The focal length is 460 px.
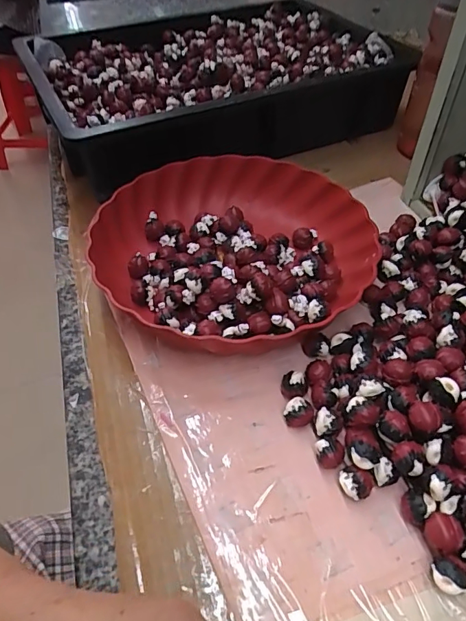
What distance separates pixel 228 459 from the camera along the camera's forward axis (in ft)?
1.01

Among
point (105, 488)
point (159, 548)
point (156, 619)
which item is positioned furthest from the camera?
point (105, 488)

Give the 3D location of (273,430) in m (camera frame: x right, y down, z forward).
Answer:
(0.029, 0.085, 0.323)

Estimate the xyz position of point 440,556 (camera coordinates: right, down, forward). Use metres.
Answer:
(0.115, 0.136, 0.253)

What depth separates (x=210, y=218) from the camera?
45.2cm

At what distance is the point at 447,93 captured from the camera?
42.6cm

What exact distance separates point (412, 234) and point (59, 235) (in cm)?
36.4

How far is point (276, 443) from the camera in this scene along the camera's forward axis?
1.036 feet

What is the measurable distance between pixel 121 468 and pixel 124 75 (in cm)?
51.5

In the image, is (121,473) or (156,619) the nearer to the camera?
(156,619)

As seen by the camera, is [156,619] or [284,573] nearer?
[156,619]

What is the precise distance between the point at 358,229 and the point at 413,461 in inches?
8.94

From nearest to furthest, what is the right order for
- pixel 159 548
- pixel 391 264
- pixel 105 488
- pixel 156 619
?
pixel 156 619 < pixel 159 548 < pixel 105 488 < pixel 391 264

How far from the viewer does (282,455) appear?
1.015 ft

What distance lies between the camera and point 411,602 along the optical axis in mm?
250

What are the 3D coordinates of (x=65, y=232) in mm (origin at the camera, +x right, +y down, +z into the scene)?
(-178, -83, 488)

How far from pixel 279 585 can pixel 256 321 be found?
0.17 metres

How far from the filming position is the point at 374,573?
0.26 m

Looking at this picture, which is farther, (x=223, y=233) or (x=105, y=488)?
(x=223, y=233)

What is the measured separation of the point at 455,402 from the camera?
0.967 ft

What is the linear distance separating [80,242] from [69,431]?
21.5cm

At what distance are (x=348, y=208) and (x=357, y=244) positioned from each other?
0.141ft

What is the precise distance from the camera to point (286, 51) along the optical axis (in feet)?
2.08
